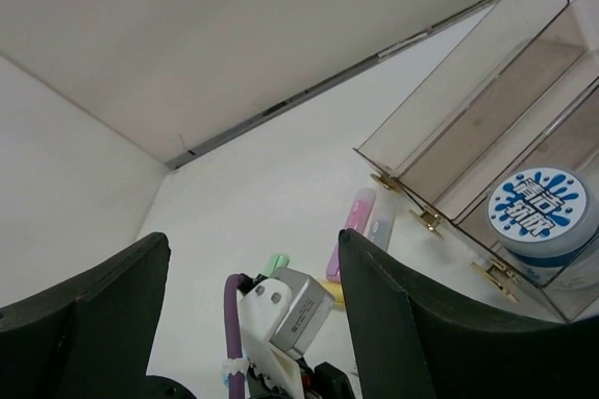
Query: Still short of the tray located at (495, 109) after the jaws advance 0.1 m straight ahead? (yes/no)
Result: yes
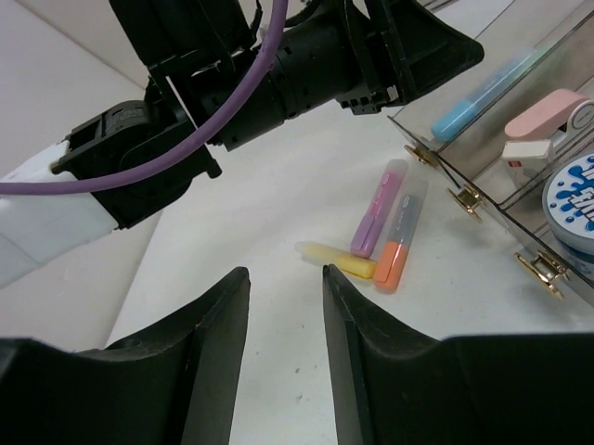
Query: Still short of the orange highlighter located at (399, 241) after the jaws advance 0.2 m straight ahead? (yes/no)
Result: no
